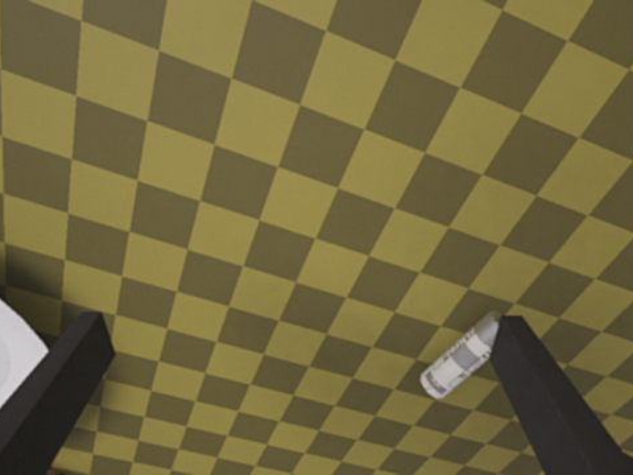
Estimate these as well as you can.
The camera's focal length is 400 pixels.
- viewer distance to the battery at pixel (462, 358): 7.4 in
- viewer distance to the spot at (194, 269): 6.9 in
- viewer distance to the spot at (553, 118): 5.6 in
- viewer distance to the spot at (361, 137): 5.7 in
